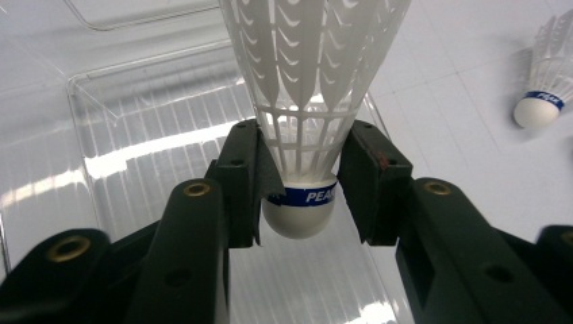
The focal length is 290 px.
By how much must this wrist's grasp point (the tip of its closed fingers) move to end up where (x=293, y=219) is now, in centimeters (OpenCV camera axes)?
(-0.2, 2.6, 0.0)

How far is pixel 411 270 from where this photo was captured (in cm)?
7.6

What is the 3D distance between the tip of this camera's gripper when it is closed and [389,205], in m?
0.038

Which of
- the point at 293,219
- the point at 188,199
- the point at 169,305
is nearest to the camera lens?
the point at 169,305

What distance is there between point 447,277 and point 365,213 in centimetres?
3.4

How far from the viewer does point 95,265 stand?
54mm

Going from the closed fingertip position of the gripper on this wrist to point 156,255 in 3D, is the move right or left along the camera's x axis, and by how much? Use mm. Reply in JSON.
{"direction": "left", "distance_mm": 30}

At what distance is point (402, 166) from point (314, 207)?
3.6 centimetres

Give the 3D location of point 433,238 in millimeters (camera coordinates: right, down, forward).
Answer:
(32, 17, 64)

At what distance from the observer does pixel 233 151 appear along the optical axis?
3.58 inches

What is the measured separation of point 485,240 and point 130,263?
0.078 meters

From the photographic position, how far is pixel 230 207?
0.274 feet

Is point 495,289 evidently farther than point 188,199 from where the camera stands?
No

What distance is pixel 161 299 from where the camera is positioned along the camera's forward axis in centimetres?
4.9

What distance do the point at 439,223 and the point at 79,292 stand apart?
0.237 ft

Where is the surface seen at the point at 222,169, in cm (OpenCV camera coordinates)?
(-1.8, 0.2, 8.1)

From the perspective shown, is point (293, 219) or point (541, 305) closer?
point (541, 305)

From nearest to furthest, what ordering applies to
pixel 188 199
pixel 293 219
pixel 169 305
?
pixel 169 305 < pixel 188 199 < pixel 293 219

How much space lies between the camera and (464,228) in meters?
0.065

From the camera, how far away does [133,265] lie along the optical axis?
0.067 meters

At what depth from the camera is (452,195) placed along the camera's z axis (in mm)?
76

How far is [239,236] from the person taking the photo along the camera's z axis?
87 millimetres

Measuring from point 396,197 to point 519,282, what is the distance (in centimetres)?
3.5

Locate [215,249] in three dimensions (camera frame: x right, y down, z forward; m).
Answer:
(-0.014, 0.018, 0.059)

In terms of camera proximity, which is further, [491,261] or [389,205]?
[389,205]
